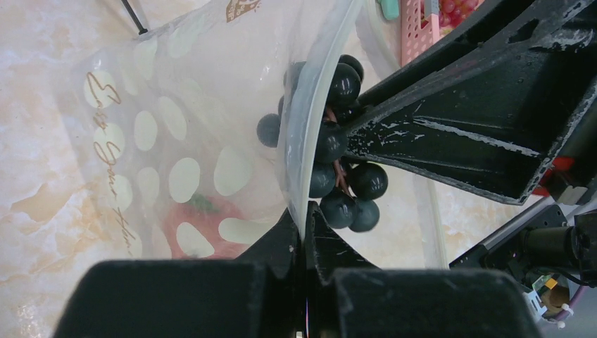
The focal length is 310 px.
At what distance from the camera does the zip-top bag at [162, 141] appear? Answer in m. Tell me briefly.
Roughly 0.272 m.
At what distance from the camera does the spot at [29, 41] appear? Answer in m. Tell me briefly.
Roughly 0.289 m.
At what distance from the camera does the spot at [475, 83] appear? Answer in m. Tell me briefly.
Roughly 0.106 m.
